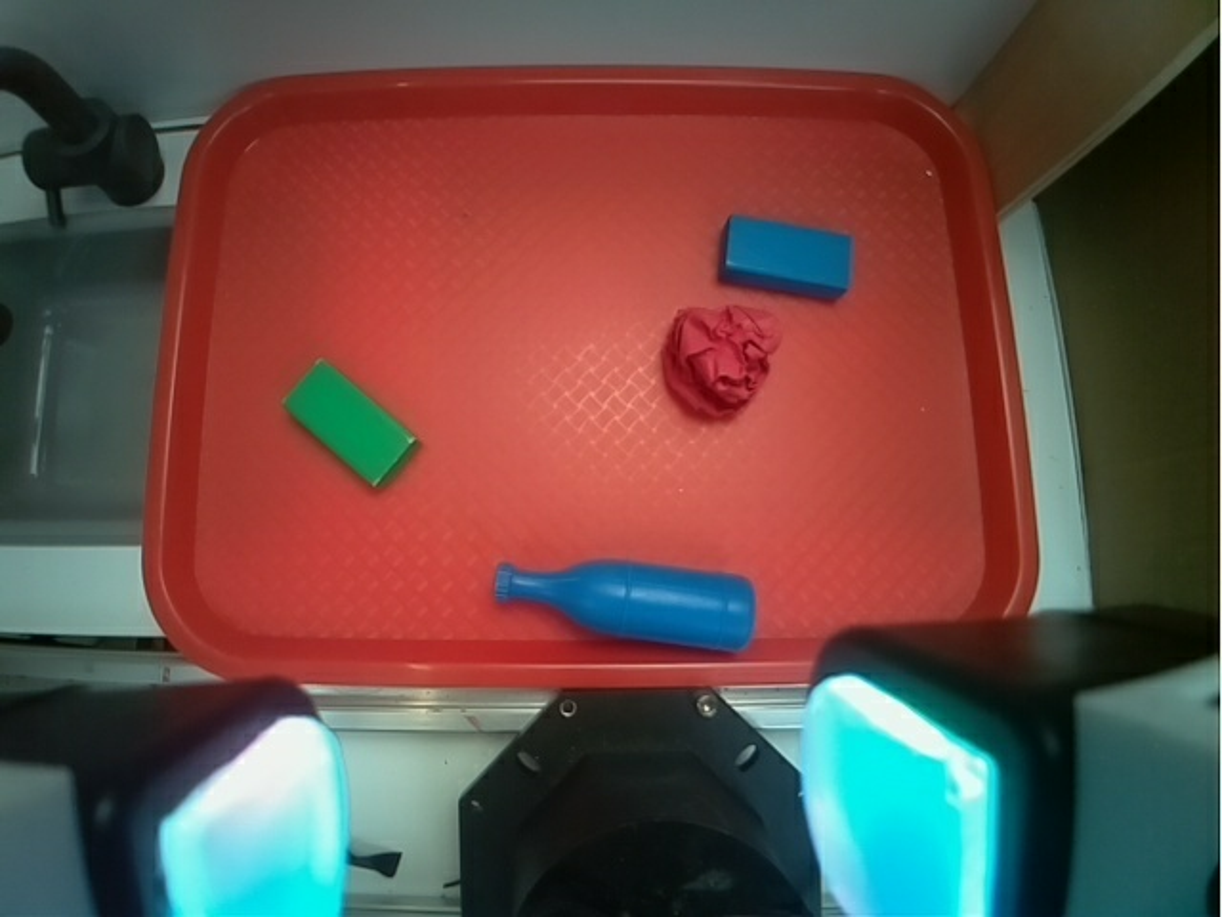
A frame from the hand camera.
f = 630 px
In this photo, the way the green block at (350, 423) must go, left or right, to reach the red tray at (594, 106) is right.
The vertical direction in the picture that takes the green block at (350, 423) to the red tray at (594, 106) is up.
